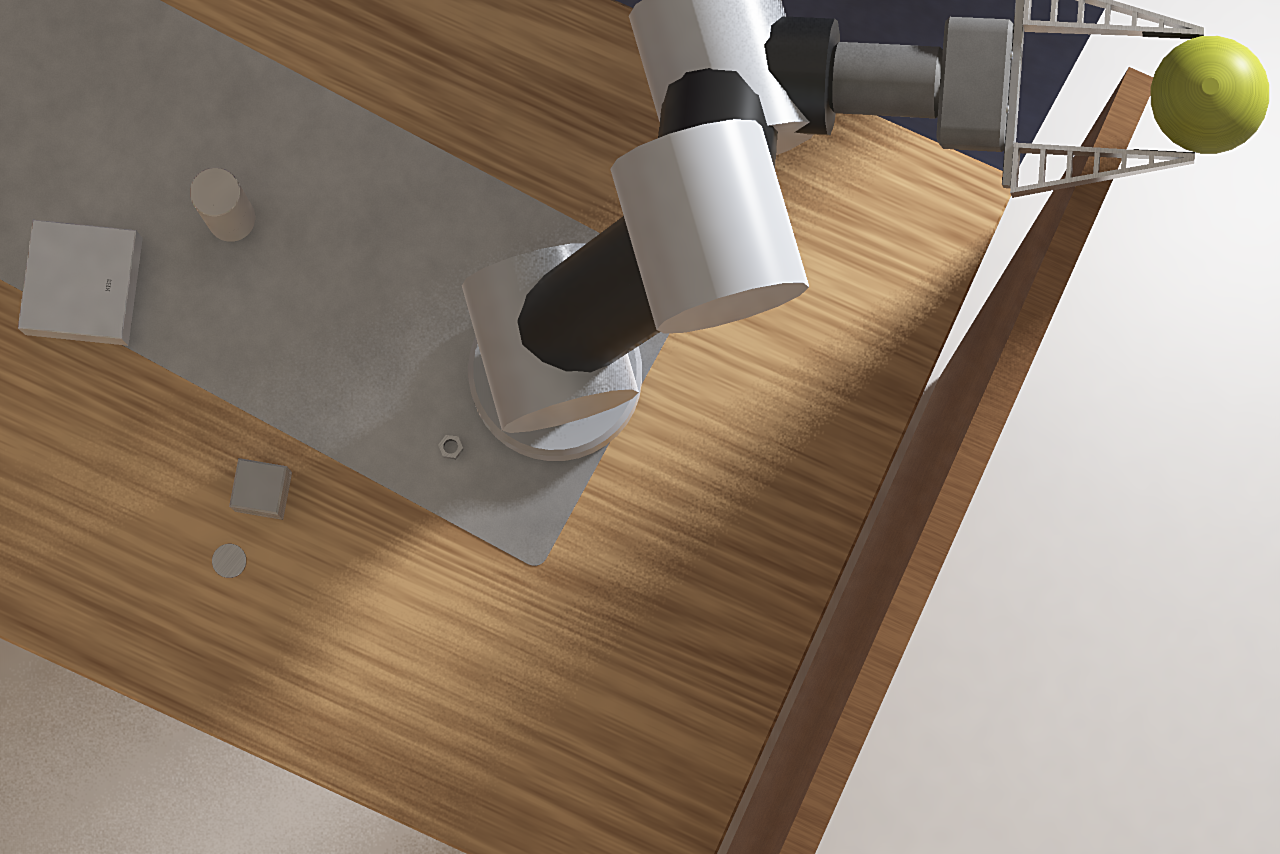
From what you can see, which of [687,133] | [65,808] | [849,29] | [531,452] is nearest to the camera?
[687,133]

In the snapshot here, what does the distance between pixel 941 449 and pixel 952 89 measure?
37.3cm

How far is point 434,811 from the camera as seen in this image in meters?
2.142

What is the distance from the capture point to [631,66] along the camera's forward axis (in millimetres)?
2225

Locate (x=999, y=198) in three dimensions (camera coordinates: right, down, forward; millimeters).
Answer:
(268, -170, 2210)

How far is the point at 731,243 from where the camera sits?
5.801ft

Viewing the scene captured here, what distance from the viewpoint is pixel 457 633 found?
216.1cm

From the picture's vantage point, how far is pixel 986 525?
306.3 cm

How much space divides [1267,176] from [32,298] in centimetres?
146.7

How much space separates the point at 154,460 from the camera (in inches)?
85.82

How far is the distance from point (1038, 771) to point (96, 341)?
123.6cm

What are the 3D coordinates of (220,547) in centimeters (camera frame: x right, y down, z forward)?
(-30.7, 8.8, 216.8)

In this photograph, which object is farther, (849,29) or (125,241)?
(849,29)

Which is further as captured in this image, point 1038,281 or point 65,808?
point 65,808

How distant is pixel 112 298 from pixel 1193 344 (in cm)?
133.5

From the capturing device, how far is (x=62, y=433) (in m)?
2.183

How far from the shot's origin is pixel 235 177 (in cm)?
212.2

